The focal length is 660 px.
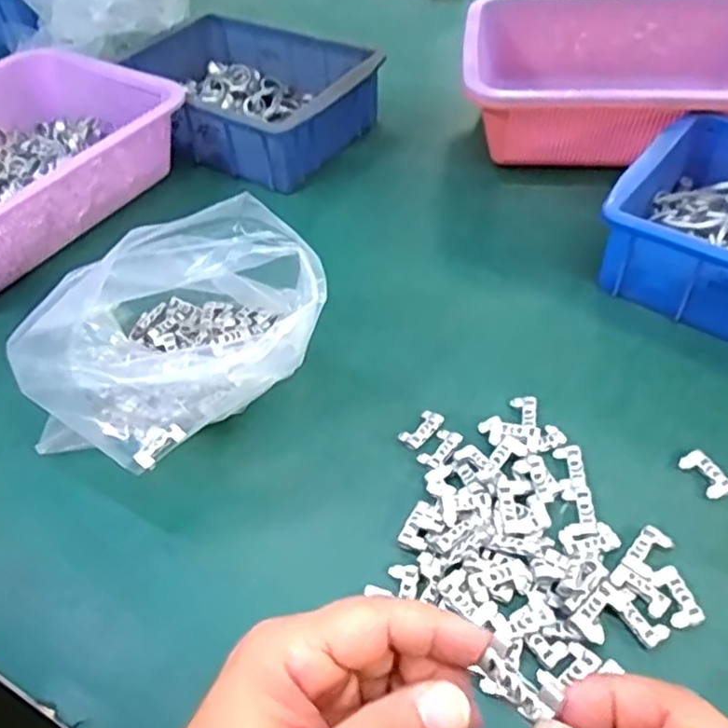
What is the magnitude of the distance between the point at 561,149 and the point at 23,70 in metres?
0.524

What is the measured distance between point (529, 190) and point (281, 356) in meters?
0.338

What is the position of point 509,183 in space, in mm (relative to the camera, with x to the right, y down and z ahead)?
(135, -167, 618)

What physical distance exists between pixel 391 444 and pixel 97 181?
13.84 inches

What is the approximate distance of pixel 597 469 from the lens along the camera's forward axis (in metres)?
0.403

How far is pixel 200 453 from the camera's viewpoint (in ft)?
1.392

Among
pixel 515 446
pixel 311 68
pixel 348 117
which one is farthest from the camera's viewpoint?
pixel 311 68

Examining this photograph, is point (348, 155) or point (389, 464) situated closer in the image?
point (389, 464)

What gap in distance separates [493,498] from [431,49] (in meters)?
0.585

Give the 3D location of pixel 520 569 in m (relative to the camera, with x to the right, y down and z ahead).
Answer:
(0.083, 0.109, 0.353)

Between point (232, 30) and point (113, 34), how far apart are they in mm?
130

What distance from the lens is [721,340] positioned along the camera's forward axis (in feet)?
1.541

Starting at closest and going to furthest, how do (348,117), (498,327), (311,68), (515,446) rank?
(515,446) → (498,327) → (348,117) → (311,68)

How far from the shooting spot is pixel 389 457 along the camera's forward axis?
1.367ft

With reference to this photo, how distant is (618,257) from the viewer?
0.480m

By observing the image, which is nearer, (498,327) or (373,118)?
(498,327)

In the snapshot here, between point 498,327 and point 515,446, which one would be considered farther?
point 498,327

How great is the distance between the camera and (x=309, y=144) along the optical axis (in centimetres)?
60.7

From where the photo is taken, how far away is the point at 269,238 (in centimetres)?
39.6

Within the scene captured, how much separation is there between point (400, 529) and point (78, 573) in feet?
0.601

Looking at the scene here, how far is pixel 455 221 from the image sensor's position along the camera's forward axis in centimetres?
57.6

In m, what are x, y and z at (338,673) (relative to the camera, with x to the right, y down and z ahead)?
(-0.008, 0.099, 0.211)

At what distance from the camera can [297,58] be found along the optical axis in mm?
722
